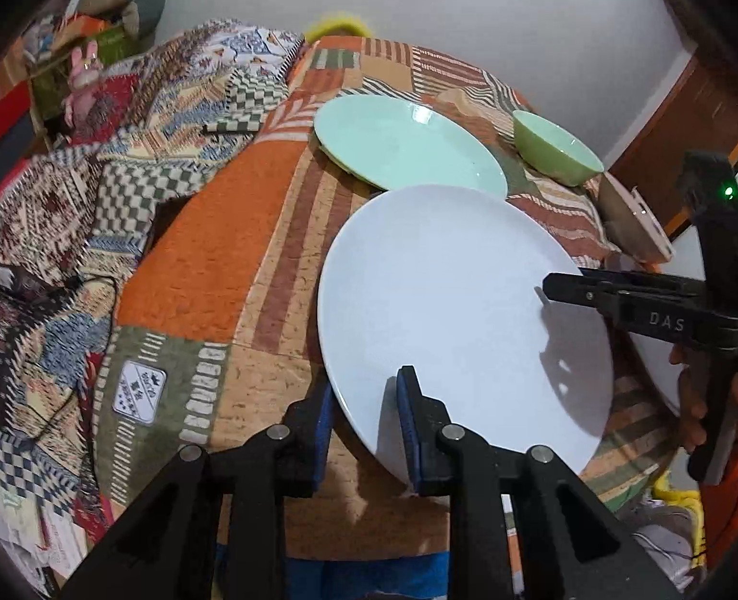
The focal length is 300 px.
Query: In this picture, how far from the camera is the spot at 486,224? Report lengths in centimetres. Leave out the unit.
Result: 18.2
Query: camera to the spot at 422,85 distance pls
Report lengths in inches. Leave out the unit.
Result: 20.0
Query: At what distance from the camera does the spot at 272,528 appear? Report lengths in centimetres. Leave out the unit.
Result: 4.5
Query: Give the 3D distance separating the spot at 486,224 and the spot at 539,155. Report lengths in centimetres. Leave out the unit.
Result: 19.8
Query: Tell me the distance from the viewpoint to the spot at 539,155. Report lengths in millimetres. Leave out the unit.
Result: 278
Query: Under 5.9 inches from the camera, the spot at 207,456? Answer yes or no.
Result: yes
